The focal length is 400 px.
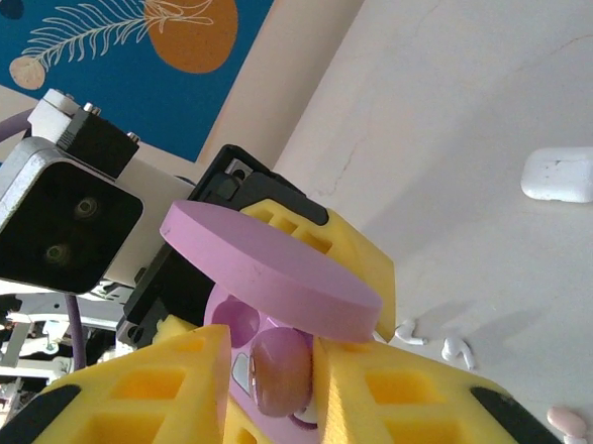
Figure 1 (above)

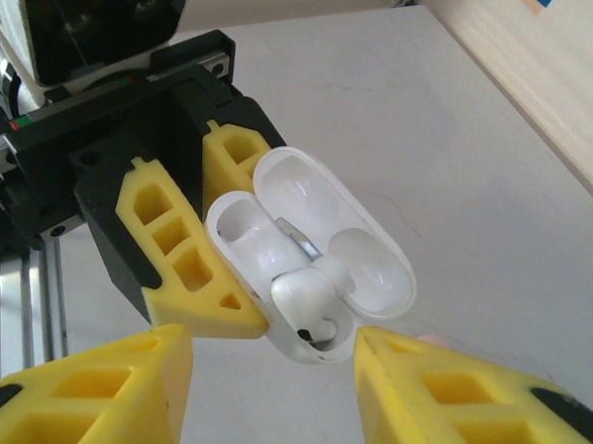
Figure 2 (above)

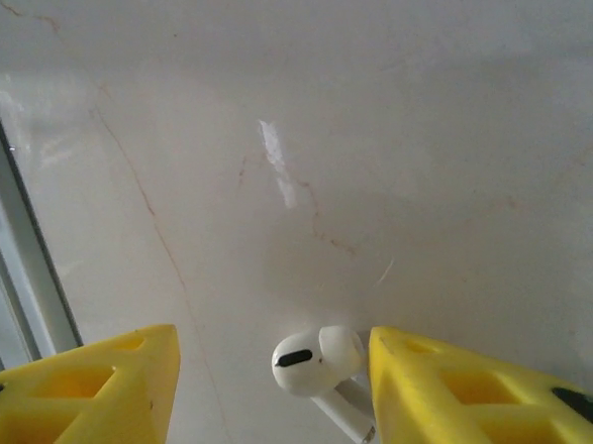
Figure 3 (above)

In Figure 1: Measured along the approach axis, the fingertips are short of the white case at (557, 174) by 22 cm.
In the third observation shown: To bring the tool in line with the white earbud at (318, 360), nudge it right.
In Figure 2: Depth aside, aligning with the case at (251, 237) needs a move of 1 cm to the left and 1 cm up.
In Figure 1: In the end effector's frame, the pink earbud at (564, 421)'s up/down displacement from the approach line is 19 cm down.
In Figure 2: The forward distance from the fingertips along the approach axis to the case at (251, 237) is 3 cm.
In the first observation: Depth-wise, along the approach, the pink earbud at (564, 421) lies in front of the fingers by 11 cm.
